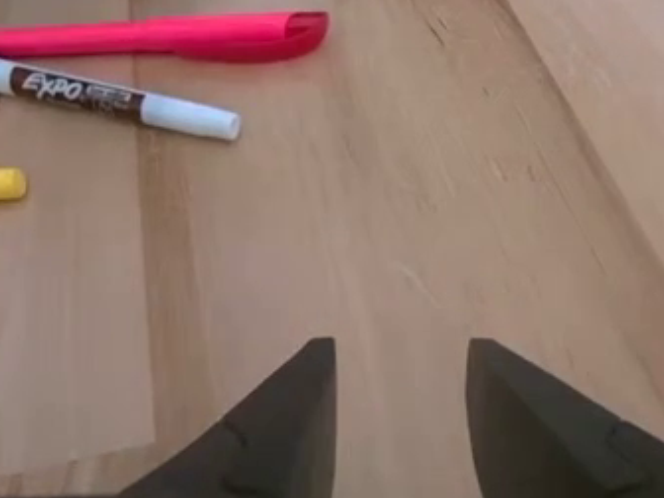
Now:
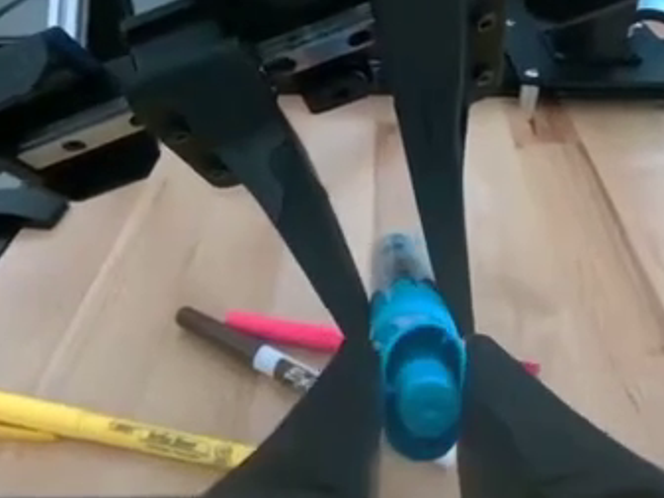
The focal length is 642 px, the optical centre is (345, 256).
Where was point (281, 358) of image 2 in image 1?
[15, 67]
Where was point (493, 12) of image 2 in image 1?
moved
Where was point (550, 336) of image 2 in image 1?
out of view
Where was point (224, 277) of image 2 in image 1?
out of view
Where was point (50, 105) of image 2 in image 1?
out of view
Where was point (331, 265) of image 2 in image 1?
moved
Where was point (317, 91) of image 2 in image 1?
out of view
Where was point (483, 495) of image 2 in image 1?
on the gripper
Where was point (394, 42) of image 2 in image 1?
moved
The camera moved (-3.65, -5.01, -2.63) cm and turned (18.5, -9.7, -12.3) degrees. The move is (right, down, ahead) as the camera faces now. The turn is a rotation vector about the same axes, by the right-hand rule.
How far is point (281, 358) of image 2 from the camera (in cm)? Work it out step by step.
Same point in image 1: (15, 67)
Lens distortion: small
Without the rotation = (15, 67) rotated by (-18.5, 9.7, 12.3) degrees = (176, 236)
Disparity in y = 236 - 358 = -122 px
Pixels from centre = 236 - 256 = -20 px
Depth = (focal length * move down - pixels from centre * move ahead) / disparity = (642 * (-5.01) - (-20) * (-2.63)) / (-122) = (-3216.42 - 52.6) / (-122) = -3269.02 / (-122) = 26.8 cm
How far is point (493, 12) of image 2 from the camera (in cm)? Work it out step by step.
Same point in image 1: it moved, so can't triangulate
Estimated depth ~ 15.2 cm
